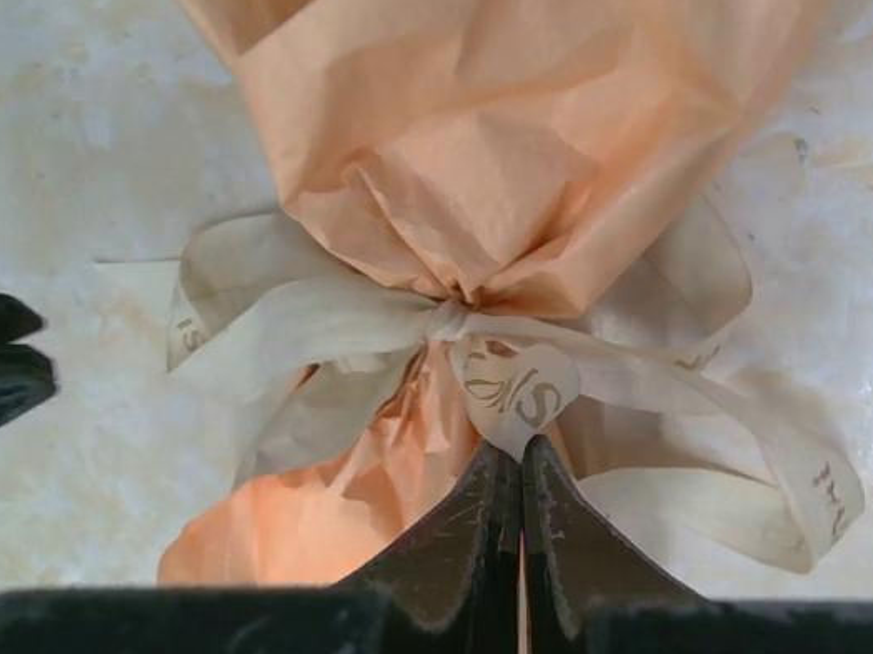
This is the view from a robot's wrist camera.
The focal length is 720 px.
Question: Which arrow key, right or left, moves a cursor on this image from the knot at x=447, y=320 toward the cream ribbon at x=275, y=312?
A: right B: left
Answer: B

Question: Between the cream ribbon at x=275, y=312 and the knot at x=447, y=320, which has the larger pixel column number, counting from the image's left edge: the knot at x=447, y=320 or the cream ribbon at x=275, y=312?
A: the knot B: the cream ribbon
Answer: A

